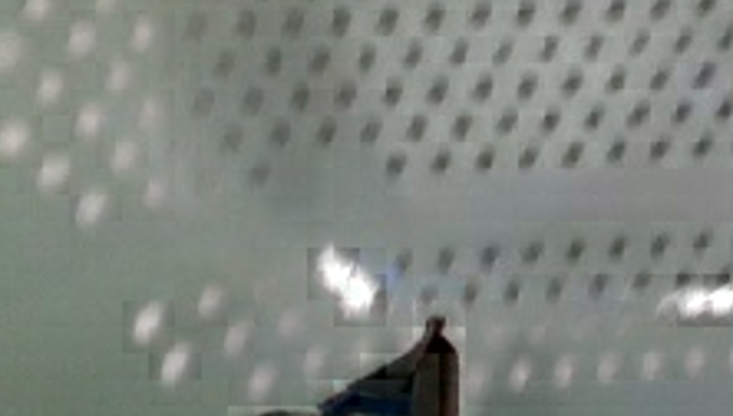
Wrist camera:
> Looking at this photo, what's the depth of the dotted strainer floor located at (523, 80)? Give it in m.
It's 0.205 m away.
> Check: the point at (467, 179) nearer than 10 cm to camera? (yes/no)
No.
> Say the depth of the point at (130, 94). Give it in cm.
Approximately 21.4 cm.
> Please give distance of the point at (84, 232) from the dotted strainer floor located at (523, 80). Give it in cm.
My estimate is 9.5 cm.
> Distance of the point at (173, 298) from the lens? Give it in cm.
21.7 cm.
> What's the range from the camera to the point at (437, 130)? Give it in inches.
Around 8.2 in.
